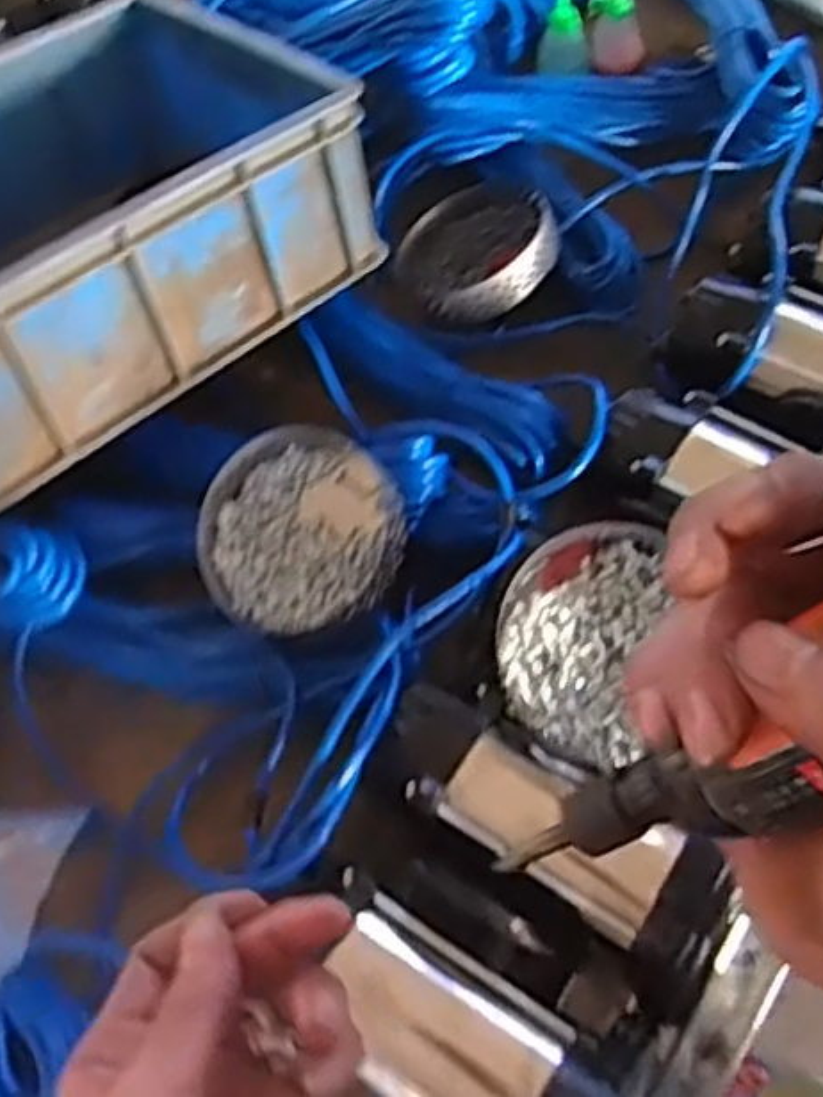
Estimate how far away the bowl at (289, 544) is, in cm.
73.4
